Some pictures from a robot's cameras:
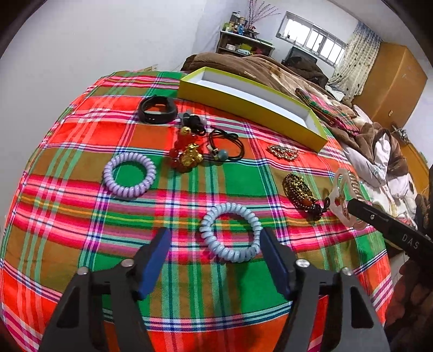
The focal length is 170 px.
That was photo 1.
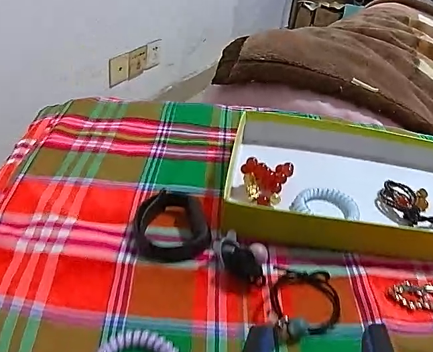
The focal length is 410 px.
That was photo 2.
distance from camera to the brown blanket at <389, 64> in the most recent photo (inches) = 25.9
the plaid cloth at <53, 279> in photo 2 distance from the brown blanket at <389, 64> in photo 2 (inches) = 24.6
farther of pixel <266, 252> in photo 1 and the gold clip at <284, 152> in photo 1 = gold clip at <284, 152> in photo 1
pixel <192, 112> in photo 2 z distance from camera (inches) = 18.1
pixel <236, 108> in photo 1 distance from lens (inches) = 9.7
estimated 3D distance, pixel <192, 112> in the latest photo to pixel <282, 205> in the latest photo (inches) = 6.9
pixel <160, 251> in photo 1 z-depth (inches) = 3.6
